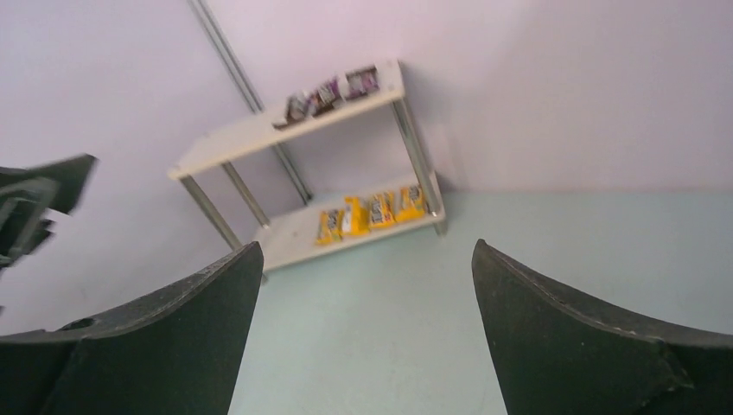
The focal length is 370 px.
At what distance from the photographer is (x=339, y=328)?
0.73 m

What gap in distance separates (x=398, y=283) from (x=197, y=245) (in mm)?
541

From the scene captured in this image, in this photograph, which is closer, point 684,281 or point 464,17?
point 684,281

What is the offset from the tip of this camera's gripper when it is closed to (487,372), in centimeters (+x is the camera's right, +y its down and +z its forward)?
(17.8, 23.0, 40.7)

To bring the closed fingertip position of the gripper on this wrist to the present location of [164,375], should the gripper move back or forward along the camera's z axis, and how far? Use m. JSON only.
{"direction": "back", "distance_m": 0.073}

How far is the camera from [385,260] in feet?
2.73

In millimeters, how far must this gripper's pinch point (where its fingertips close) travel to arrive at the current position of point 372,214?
689

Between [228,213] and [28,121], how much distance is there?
455 mm

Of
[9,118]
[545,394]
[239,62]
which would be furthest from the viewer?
[239,62]

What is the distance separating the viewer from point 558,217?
0.74 meters

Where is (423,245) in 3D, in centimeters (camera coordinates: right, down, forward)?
(11.8, 8.5, 82.7)

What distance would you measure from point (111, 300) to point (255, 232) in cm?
38.4

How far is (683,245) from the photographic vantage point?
0.60 m

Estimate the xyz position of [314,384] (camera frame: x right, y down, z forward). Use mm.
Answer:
(-97, 309, 649)

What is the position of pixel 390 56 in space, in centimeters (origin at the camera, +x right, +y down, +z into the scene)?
(4.4, -32.4, 79.9)

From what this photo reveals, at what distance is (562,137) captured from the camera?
2.400 feet

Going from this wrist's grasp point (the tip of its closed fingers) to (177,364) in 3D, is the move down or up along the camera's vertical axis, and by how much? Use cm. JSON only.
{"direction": "down", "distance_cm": 1.8}

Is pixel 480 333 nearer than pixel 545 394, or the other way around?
pixel 545 394

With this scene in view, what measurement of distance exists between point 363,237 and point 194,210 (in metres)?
0.45

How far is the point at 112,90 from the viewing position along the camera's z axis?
0.79 meters

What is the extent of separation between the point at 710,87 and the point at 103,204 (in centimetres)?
112.7

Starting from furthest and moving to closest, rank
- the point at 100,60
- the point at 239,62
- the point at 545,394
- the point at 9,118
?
the point at 239,62
the point at 100,60
the point at 9,118
the point at 545,394

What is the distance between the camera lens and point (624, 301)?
563mm

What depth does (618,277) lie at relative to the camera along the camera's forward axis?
0.60 metres

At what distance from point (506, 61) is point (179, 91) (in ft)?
2.45

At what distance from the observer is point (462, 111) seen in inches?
31.47

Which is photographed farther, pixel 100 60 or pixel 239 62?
pixel 239 62
